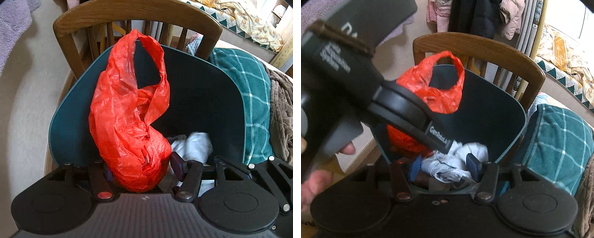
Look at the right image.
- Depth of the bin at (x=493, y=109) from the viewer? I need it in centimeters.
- 27.0 centimeters or so.
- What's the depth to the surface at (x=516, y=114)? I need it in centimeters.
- That's 21.4 centimeters.
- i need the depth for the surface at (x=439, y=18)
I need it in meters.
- Estimated at 0.775 meters.
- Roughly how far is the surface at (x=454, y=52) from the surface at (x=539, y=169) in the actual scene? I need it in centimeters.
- It comes to 44.3 centimeters.
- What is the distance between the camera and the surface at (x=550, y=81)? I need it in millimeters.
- Roughly 1002 millimeters.
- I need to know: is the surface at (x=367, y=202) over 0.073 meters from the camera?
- No
